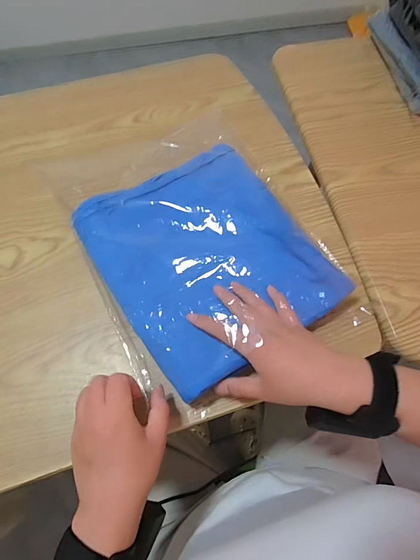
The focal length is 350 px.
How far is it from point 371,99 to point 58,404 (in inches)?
25.05

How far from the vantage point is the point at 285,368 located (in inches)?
12.59

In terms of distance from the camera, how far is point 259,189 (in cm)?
42.4

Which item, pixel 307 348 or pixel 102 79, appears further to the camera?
pixel 102 79

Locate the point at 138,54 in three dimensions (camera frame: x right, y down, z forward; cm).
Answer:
(-37.7, -119.5, 185.7)

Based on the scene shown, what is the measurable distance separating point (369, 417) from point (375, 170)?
0.363 m

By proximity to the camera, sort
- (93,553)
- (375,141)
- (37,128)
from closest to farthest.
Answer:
1. (93,553)
2. (375,141)
3. (37,128)

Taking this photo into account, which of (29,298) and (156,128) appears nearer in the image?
(29,298)

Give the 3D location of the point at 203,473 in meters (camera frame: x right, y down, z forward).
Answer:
(-0.011, 0.313, 0.557)

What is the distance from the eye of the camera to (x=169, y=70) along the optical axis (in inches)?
23.99

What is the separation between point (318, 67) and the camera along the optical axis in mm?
605

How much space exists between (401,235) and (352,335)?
0.545 feet

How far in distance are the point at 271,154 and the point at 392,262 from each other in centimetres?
23.7

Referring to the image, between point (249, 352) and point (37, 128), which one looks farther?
point (37, 128)

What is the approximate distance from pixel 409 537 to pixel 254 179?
36.9 centimetres

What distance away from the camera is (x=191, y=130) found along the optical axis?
1.792ft

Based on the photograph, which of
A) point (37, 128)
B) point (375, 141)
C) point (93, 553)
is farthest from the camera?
point (37, 128)

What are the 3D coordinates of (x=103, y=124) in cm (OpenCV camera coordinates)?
(-17.2, -25.1, 56.8)

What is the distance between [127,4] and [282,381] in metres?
2.049

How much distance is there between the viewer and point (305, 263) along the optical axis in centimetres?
39.8

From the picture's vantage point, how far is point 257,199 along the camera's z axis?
1.361 feet

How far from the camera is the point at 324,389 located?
0.302 m

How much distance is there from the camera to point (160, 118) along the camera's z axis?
566 millimetres
